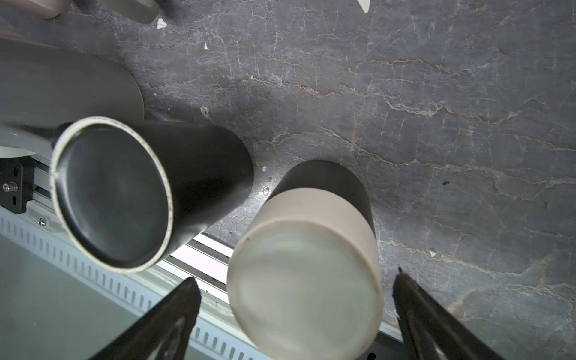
Question: Does the TCP fall short of the black mug at (124, 193) after 5 cm along its heading? True or false?
Answer: False

Question: Is the black mug at (124, 193) positioned to the left or right of the gripper in this frame?
Answer: left

